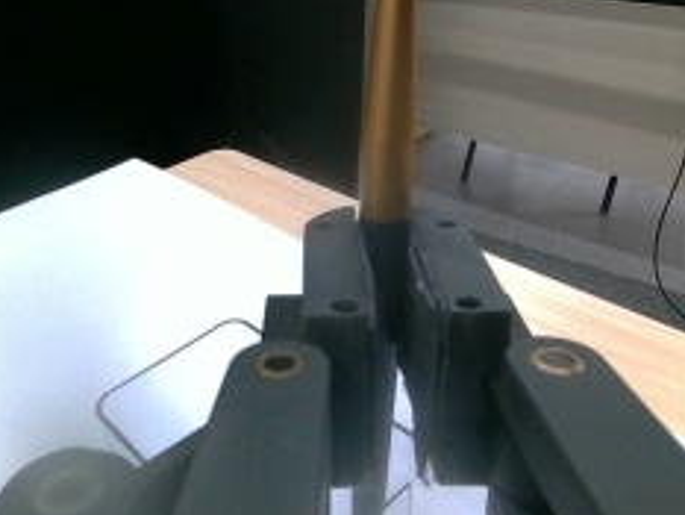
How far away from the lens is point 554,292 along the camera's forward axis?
17.07 inches

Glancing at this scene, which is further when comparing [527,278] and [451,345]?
[527,278]

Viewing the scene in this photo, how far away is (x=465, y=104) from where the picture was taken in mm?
1605

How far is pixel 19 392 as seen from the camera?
0.348 metres

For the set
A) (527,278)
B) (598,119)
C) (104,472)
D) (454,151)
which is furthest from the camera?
(454,151)

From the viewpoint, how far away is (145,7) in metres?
1.315

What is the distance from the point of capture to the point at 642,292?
145.6cm

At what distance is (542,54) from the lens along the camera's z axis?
4.629 feet

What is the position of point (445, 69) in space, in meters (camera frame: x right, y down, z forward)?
(0.258, -0.475, 1.595)

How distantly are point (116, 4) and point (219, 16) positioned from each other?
227 millimetres

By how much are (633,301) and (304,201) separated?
111.7 cm

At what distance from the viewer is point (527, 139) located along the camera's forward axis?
1540 millimetres

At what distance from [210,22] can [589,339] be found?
123.9 cm

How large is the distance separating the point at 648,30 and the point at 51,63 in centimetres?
115.3

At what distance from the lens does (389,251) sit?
0.098m

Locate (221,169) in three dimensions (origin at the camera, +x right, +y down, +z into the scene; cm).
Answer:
(-11.8, -8.7, 61.8)

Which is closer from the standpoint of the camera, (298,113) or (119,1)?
(119,1)
